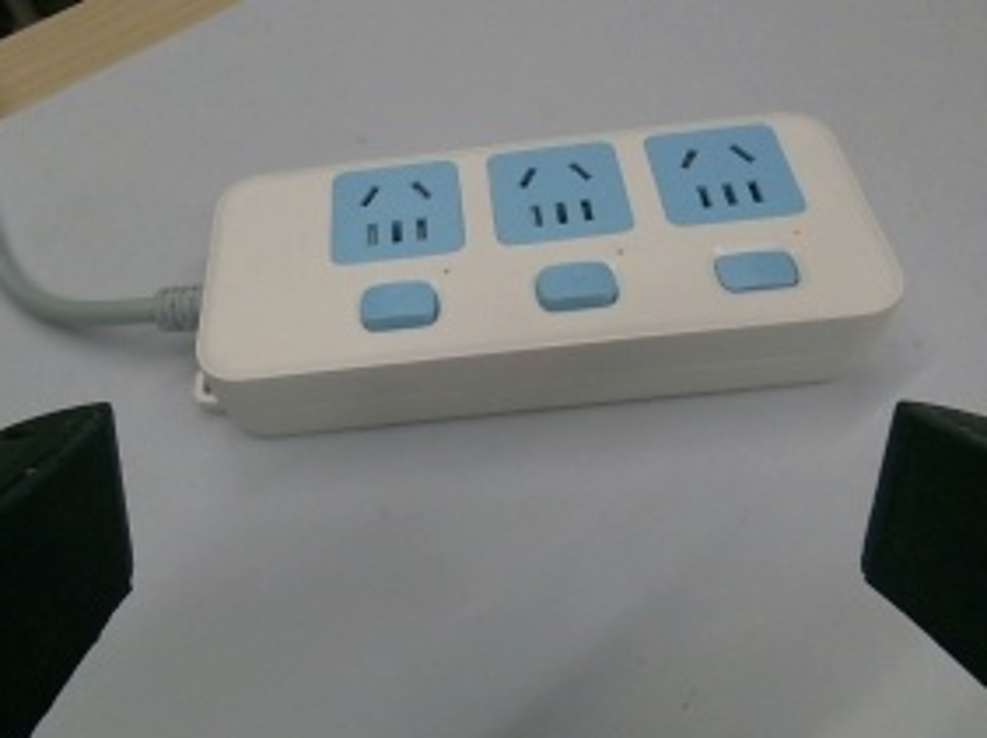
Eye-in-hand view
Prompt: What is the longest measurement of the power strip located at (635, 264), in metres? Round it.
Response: ~0.17 metres

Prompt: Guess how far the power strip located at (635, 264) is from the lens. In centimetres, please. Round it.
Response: ~18 centimetres

